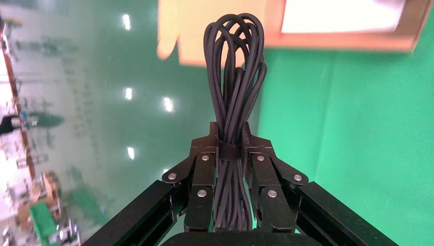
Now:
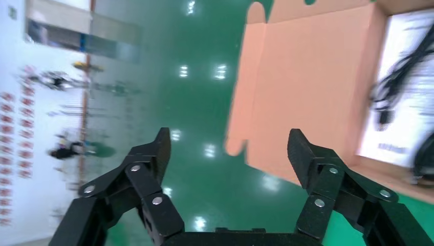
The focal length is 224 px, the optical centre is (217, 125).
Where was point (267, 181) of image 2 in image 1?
hidden
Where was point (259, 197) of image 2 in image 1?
hidden
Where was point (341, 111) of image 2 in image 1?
out of view
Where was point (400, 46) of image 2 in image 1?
out of view
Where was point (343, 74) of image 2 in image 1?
out of view
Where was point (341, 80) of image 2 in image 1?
out of view
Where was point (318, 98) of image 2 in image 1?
out of view
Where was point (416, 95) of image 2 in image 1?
out of view
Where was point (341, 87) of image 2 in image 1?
out of view
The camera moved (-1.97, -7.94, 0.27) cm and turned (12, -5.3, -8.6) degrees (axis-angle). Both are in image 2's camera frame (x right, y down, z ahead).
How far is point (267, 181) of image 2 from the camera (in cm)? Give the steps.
Match in image 1: hidden, so can't triangulate
Estimated depth ~ 40.5 cm
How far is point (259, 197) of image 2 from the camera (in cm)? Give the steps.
Match in image 1: hidden, so can't triangulate
Estimated depth ~ 41.7 cm
